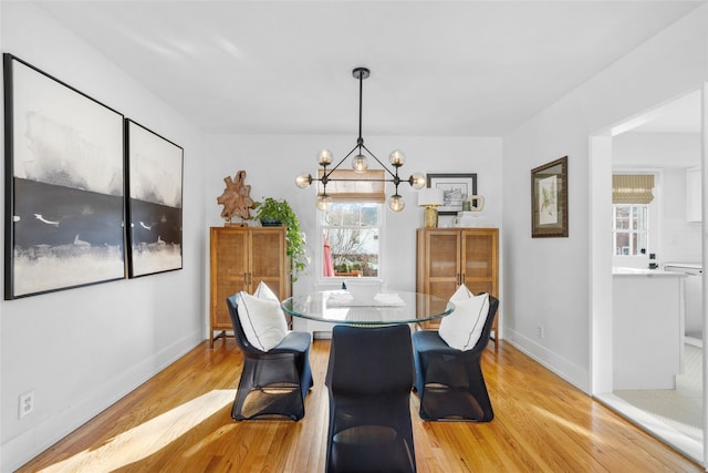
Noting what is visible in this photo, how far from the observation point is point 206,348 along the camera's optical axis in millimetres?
4441

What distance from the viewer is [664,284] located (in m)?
3.17

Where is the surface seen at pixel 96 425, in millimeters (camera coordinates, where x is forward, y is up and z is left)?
(2586, -1253, 1703)

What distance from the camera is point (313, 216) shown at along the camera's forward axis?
495cm

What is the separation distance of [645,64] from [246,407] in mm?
3628

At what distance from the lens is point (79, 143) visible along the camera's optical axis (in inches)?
99.0

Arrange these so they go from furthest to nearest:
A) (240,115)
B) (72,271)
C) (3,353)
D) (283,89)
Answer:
(240,115) → (283,89) → (72,271) → (3,353)

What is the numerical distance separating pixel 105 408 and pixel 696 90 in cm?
436

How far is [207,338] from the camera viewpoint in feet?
15.8

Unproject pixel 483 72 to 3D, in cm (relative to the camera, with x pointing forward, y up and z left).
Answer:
(305, 128, -102)

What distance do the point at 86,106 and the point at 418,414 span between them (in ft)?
10.2

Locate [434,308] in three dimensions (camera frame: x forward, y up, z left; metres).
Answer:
(2.80, -0.51, -0.57)

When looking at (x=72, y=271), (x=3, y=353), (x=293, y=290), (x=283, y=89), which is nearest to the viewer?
(x=3, y=353)

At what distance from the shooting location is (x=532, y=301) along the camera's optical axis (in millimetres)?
4203

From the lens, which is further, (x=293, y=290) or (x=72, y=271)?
(x=293, y=290)

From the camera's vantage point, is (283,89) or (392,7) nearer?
(392,7)

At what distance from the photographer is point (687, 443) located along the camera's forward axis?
91.7 inches

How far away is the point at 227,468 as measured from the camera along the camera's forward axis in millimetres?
2109

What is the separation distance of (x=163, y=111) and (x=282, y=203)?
5.18ft

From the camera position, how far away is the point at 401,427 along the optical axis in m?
2.12

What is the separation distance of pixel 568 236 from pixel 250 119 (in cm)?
340

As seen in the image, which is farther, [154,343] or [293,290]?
[293,290]

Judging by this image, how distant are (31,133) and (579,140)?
391cm
